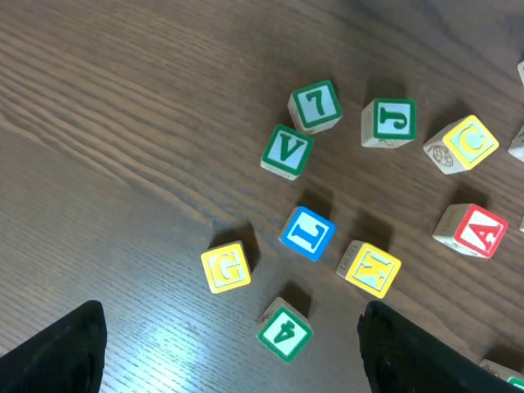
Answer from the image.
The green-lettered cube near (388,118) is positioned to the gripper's right.
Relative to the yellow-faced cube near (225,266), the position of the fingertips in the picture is lower.
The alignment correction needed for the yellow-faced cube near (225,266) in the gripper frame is 0.2 cm to the left and 8.5 cm down.
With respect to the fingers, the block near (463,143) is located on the right.
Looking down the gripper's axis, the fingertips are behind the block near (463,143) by 17.1 cm.
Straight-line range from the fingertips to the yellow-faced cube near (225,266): 16.1 cm.
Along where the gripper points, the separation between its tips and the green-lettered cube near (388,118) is 18.3 cm.
